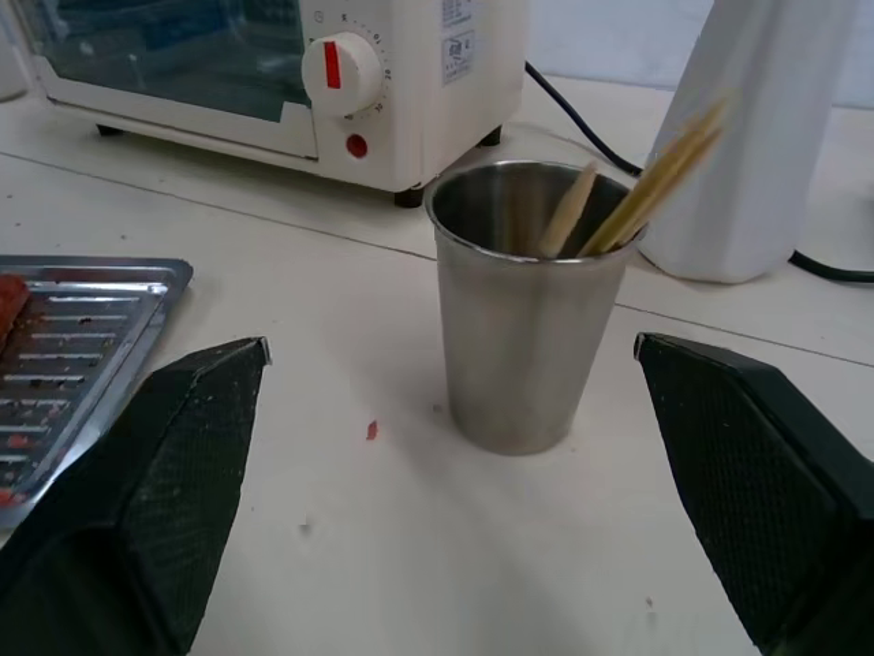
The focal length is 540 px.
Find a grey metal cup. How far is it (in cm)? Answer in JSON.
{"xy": [526, 317], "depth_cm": 15.6}
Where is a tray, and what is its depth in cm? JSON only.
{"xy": [89, 327], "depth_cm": 24.7}
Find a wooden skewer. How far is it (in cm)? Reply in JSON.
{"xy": [575, 198], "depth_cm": 17.5}
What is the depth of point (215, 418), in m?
0.076
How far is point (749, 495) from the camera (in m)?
0.069
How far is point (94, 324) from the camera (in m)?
0.247
